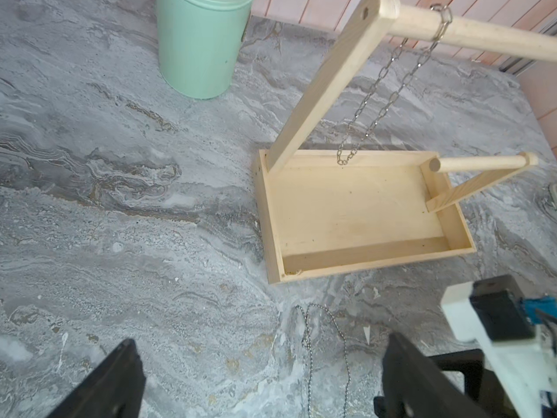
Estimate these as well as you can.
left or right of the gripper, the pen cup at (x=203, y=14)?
Left

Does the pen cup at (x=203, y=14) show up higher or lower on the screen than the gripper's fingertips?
Higher

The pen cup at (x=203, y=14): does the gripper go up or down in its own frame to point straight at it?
Up

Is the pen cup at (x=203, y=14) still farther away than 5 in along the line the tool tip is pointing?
Yep

